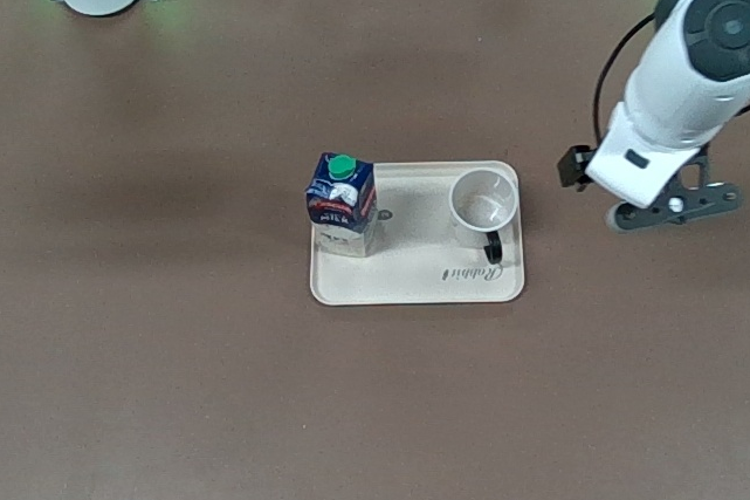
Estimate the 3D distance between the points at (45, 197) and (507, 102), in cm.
72.6
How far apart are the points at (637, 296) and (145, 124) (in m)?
0.79
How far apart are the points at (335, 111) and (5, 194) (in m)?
0.52
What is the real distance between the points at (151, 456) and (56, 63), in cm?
66.2
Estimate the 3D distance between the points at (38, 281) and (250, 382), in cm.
35.5
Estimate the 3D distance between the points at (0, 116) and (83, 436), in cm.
53.9
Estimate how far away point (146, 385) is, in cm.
107.4
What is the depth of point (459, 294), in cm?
109.8
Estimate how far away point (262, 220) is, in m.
1.15
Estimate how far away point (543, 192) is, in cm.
115.7
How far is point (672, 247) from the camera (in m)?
1.12
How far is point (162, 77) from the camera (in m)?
1.24
